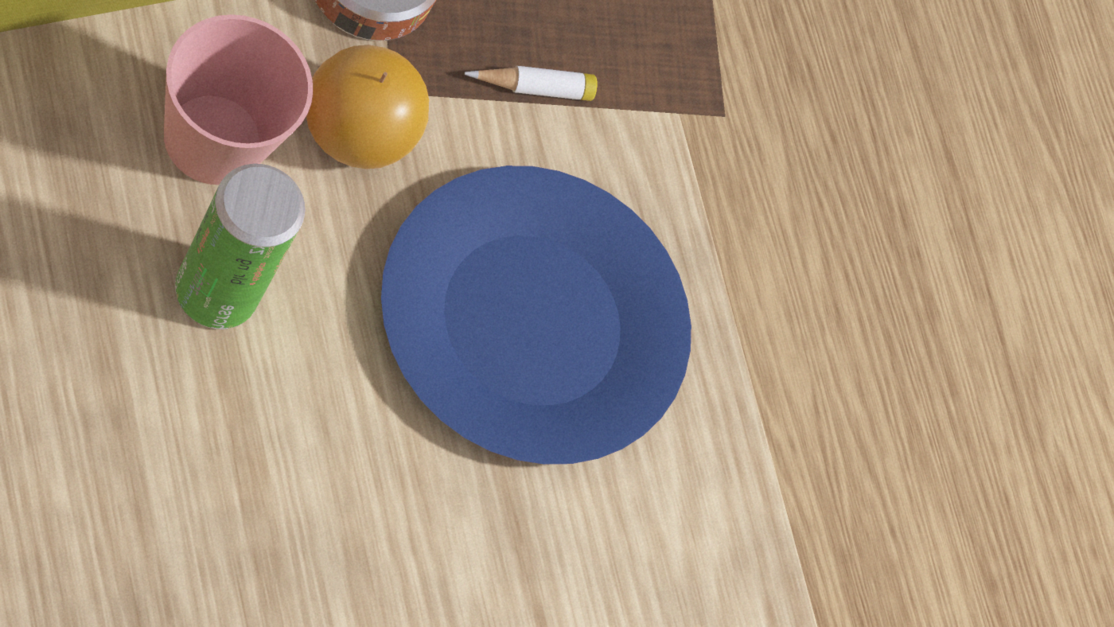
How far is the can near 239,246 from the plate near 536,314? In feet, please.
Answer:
0.8 ft
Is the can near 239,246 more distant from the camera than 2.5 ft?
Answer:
yep
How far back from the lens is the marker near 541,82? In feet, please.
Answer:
6.5 ft
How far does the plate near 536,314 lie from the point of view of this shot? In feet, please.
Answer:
6.3 ft
